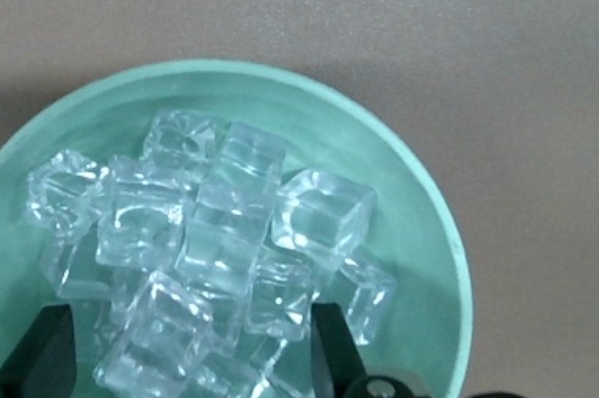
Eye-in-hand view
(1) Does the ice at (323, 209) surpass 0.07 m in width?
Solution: No
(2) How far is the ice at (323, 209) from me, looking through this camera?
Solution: Approx. 0.18 m
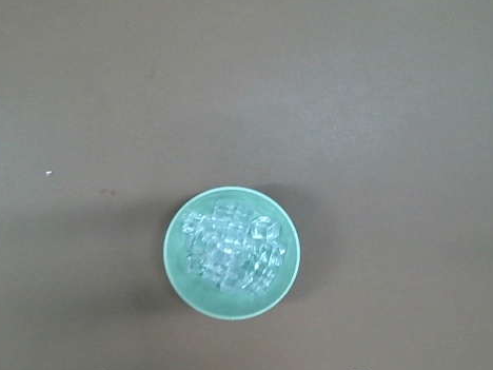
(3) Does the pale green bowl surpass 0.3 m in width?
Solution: No
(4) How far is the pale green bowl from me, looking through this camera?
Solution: Approx. 0.43 m
